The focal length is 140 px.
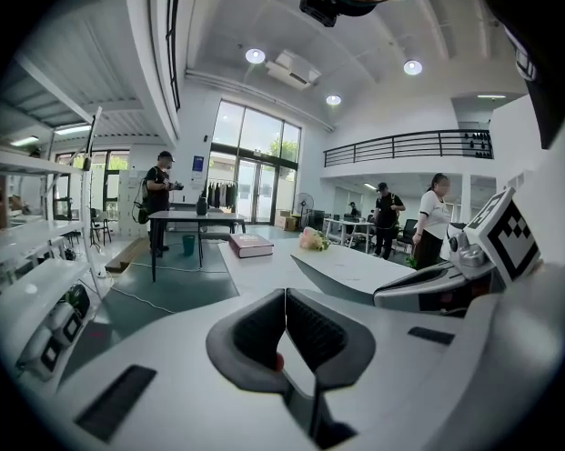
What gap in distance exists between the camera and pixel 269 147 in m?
4.762

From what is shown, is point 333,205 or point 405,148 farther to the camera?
point 333,205

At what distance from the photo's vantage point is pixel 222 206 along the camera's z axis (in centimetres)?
398.0

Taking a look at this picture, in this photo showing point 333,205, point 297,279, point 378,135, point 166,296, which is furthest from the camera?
point 333,205

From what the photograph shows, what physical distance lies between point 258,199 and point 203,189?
198.1 centimetres

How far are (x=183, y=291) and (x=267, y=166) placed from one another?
4.768m

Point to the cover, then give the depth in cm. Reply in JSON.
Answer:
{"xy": [351, 274], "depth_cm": 47.6}

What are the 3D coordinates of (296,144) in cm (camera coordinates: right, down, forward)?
(57.4, -345.8, 529.1)

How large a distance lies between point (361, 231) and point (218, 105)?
5.788m

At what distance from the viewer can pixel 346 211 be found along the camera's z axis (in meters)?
6.819

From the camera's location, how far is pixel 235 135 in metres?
3.977

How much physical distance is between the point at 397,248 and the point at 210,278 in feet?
16.436

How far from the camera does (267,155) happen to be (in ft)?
15.600

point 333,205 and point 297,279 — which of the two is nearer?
point 297,279

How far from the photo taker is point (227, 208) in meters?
4.152

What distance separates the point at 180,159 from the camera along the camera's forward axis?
313.5 centimetres

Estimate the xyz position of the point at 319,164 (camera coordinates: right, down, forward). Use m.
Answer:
(1.684, -2.775, 5.767)

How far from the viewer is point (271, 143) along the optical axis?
475.3 centimetres
